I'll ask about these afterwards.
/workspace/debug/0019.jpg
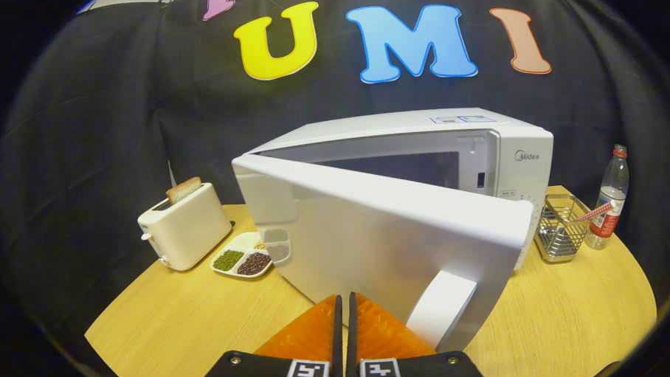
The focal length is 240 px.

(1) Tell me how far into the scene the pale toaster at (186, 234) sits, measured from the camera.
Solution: 45.0 cm
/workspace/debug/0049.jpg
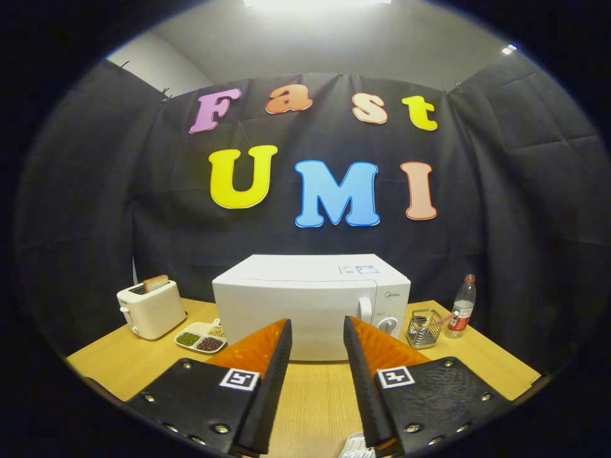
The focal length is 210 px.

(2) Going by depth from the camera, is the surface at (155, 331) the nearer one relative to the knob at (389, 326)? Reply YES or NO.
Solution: NO
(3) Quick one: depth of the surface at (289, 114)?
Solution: 82.1 cm
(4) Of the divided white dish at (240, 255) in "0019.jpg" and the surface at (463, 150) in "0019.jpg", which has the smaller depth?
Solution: the surface at (463, 150) in "0019.jpg"
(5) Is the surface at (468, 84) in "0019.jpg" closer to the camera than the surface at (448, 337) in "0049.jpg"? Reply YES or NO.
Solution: NO
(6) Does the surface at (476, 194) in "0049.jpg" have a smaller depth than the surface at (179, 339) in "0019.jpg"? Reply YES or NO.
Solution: NO
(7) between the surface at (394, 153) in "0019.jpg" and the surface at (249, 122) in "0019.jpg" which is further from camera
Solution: the surface at (249, 122) in "0019.jpg"
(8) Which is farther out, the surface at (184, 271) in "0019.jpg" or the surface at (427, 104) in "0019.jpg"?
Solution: the surface at (427, 104) in "0019.jpg"
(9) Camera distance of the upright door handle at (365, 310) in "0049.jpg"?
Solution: 31.2 cm
